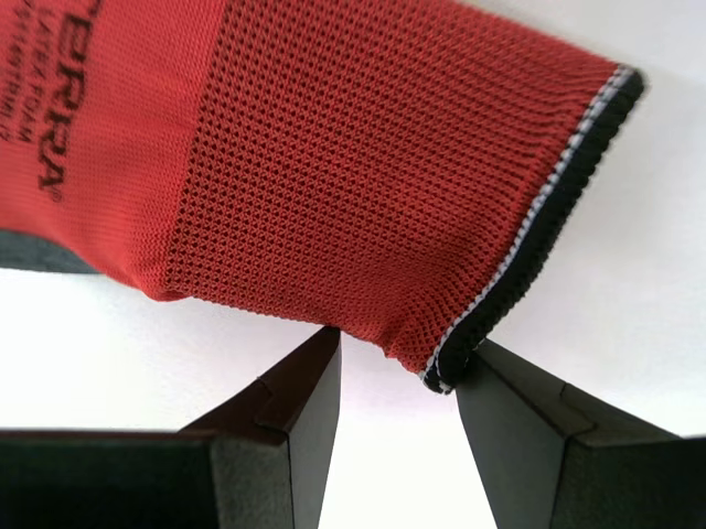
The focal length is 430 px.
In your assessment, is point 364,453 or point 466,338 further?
point 364,453

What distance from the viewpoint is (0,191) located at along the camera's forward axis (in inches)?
3.81

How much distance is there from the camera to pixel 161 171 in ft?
0.291

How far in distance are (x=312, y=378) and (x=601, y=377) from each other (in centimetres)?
10.0

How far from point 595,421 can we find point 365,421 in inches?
3.34

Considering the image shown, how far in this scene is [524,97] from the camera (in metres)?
0.082

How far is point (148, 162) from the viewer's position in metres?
0.089

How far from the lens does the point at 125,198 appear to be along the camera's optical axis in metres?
0.092

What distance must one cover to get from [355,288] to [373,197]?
0.021 metres

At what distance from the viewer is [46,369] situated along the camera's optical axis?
0.399ft

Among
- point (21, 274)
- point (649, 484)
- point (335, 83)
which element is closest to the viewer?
point (649, 484)

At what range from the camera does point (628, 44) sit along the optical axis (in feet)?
0.365

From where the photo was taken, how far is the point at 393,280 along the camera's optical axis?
9.5cm

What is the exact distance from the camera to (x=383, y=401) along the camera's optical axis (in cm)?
13.2

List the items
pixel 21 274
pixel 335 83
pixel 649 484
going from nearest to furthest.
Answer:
pixel 649 484
pixel 335 83
pixel 21 274

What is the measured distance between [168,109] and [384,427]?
10.6 centimetres

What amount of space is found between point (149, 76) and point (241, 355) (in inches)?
2.94

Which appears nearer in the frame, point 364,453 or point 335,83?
point 335,83

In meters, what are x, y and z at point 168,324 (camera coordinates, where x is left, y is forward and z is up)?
(0.054, 0.121, -0.016)

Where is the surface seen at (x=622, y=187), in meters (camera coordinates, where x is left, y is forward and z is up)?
(-0.074, 0.119, 0.022)

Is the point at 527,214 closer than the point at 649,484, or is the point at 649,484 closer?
the point at 649,484

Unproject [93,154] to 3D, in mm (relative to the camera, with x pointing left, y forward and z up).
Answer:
(58, 91, 24)

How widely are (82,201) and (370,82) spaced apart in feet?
0.225
